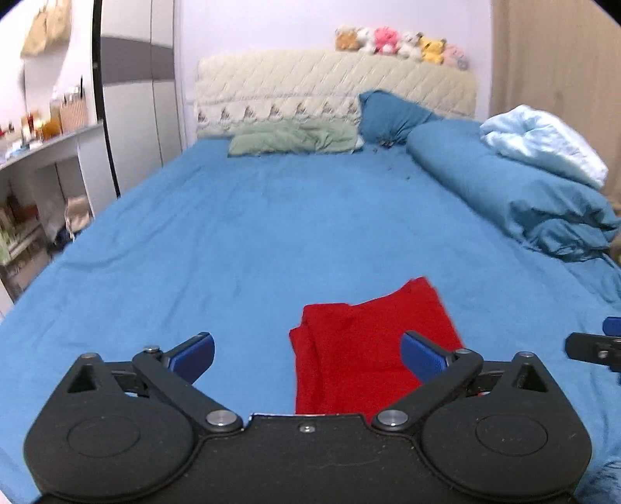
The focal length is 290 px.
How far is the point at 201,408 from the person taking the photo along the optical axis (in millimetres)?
64

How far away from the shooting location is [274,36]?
1390mm

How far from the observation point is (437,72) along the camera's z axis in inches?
54.84

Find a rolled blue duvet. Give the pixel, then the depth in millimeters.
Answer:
[516, 198], 576 millimeters

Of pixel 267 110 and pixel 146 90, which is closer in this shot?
pixel 146 90

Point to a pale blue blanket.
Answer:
[543, 144]

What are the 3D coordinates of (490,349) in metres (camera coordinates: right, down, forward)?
(0.272, 0.118, 0.351)

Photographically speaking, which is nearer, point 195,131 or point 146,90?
point 146,90

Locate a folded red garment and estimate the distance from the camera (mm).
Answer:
(365, 349), 350 mm

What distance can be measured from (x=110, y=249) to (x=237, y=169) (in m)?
0.660

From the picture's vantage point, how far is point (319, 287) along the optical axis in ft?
1.622

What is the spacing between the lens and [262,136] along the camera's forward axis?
1.314 metres

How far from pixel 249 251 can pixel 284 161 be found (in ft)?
2.428

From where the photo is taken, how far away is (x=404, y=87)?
4.792 ft

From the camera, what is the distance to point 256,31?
137.0 centimetres

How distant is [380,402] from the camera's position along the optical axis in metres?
0.288

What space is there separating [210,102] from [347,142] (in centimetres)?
94.1

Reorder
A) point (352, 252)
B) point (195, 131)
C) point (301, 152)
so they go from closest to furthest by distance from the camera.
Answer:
point (352, 252) → point (301, 152) → point (195, 131)

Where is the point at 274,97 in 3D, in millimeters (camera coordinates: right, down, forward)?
(-192, -1047, 1519)

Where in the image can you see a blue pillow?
(392, 114)

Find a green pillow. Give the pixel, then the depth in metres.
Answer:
(295,138), 1.305 metres

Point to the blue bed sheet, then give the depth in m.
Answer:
[233,240], 0.635 m

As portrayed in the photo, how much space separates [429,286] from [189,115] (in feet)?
6.183
